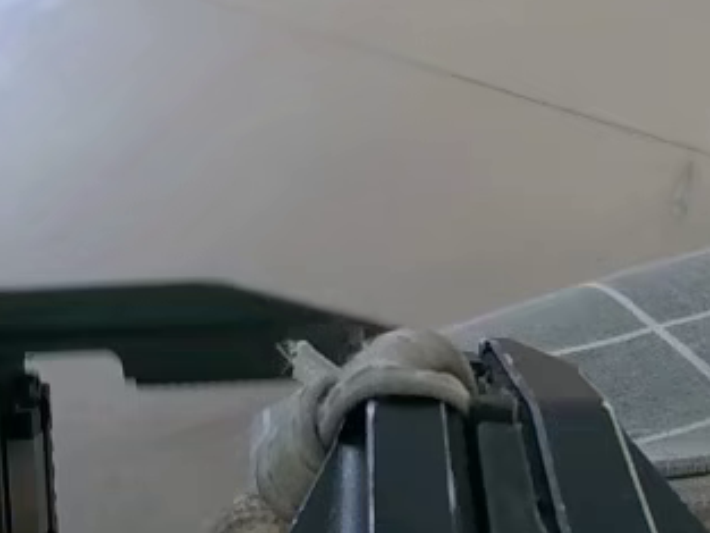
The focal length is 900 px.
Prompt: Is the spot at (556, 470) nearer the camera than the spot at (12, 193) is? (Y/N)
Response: Y

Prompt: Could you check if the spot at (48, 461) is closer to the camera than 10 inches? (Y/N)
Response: Y

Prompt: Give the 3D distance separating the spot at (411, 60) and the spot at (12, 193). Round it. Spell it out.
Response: six inches

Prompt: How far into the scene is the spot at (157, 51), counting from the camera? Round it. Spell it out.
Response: sixteen inches

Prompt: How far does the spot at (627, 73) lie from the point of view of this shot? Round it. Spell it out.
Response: thirteen inches

